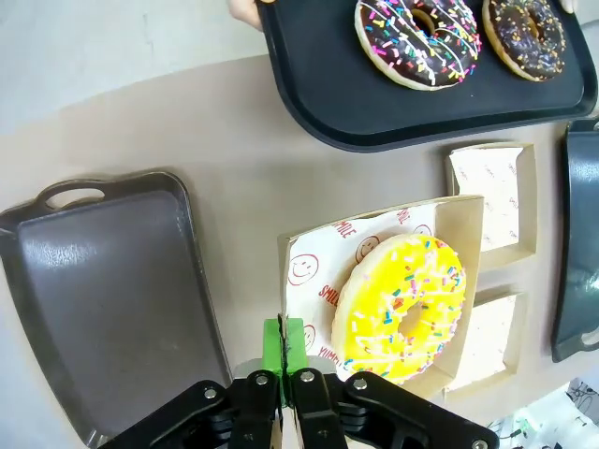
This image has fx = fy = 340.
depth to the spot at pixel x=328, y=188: 36.2 cm.
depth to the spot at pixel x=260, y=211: 36.1 cm.
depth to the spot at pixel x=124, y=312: 36.9 cm.
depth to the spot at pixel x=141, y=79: 32.4 cm.
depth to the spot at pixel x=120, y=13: 30.7 cm.
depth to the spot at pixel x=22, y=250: 34.5 cm.
